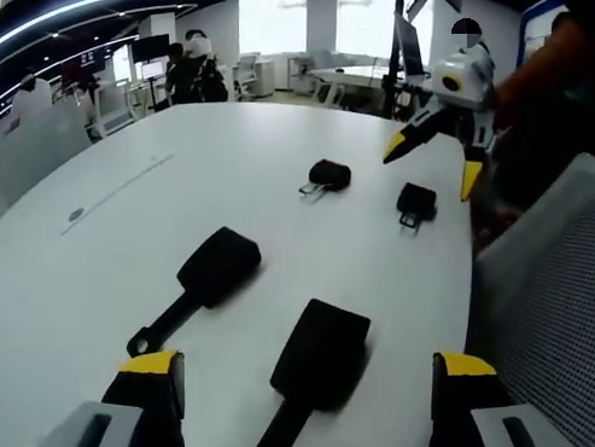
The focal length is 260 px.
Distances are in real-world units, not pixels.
The straight-line distance between the spot at (141, 271) and the spot at (105, 347) is 10.0 centimetres.
A straight line from the spot at (412, 234) to the spot at (105, 143) would be 97.5 centimetres long.
The Euclidean distance from the spot at (415, 51) to the spot at (448, 202) measures 73.9 centimetres.
Along the camera's viewing axis, the spot at (105, 143) is 69.7 centimetres out.
From the viewpoint of this photo, the spot at (415, 51) is 70.7 centimetres away.
